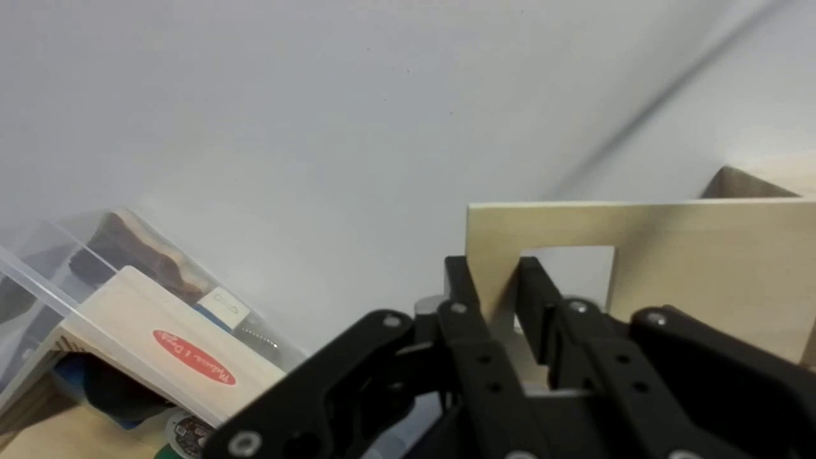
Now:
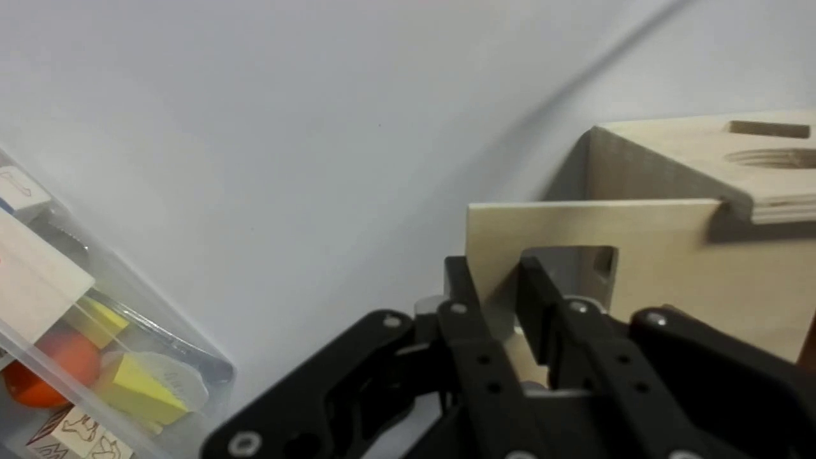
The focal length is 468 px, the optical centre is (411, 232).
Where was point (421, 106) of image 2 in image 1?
[582, 199]
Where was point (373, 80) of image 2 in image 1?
[535, 181]
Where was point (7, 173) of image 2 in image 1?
[217, 295]
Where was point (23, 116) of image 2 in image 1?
[226, 244]
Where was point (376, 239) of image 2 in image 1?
hidden
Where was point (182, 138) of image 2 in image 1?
[360, 248]
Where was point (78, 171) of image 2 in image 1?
[270, 284]
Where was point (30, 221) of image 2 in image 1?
[238, 334]
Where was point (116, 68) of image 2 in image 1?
[305, 197]
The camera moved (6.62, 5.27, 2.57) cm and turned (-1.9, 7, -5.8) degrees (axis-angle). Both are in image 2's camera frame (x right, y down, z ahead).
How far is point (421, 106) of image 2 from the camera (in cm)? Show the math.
Match in image 1: (582, 199)
Lens distortion: small
Corrected for the turn = (582, 199) rotated by (1.9, -7, 5.8) degrees = (523, 199)
Shift in x = 523 − 421 = 102 px
Pixels from centre = 523 − 411 = 112 px
Depth = (focal length × move right − pixels from centre × move ahead) / shift = (468 × 6.62 − 112 × 2.57) / 102 = (3098.16 − 287.84) / 102 = 2810.32 / 102 = 27.6 cm
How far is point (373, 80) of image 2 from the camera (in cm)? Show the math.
Match in image 1: (535, 181)
Lens distortion: small
Corrected for the turn = (535, 181) rotated by (1.9, -7, 5.8) degrees = (481, 176)
Shift in x = 481 − 373 = 108 px
Pixels from centre = 481 − 411 = 70 px
Depth = (focal length × move right − pixels from centre × move ahead) / shift = (468 × 6.62 − 70 × 2.57) / 108 = (3098.16 − 179.9) / 108 = 2918.26 / 108 = 27.0 cm
